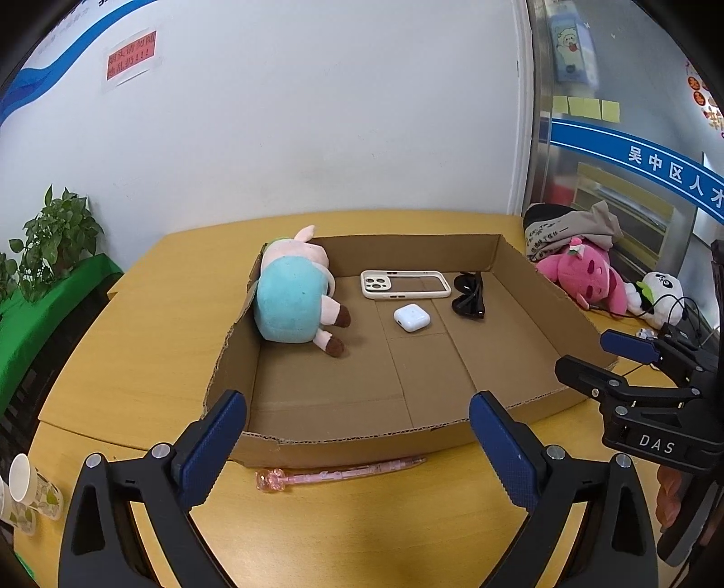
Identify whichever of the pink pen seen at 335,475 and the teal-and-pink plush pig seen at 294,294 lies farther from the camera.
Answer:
The farther one is the teal-and-pink plush pig.
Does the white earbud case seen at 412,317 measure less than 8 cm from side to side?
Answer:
Yes
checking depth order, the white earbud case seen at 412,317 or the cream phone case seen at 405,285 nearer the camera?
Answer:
The closer one is the white earbud case.
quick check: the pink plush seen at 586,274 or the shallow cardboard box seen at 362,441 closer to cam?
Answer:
Going with the shallow cardboard box.
